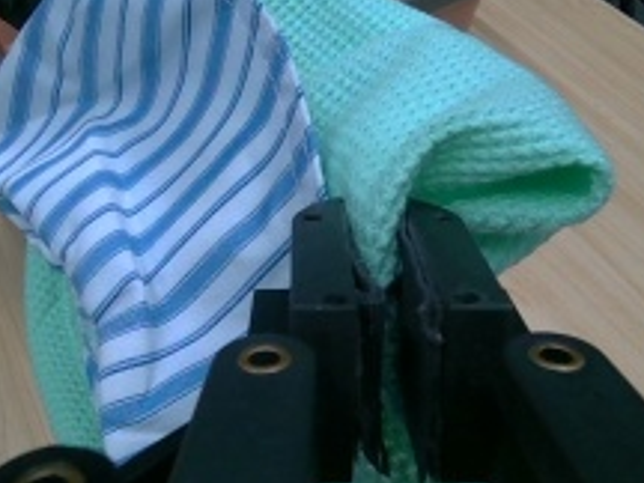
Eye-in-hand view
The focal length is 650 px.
(1) In three-dimensional space, how far apart are the striped cloth at <135, 120> and the surface at <481, 132> in centimetres?
Solution: Roughly 8.3 cm
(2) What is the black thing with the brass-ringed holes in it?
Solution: A gripper
(3) How far is the surface at <245, 55> away from the surface at <520, 415> in centimetres?
Solution: Roughly 8.3 cm
(4) Give the depth of the surface at <448, 287> relative to the camera. Answer in centimetres.
Solution: Roughly 7.7 cm
(5) The surface at <591, 242> is further than the striped cloth at <135, 120> by how much in centimetres?
Solution: Roughly 20.1 cm
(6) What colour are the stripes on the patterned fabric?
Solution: Blue
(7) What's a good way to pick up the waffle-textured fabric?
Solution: Pinch a fold of it
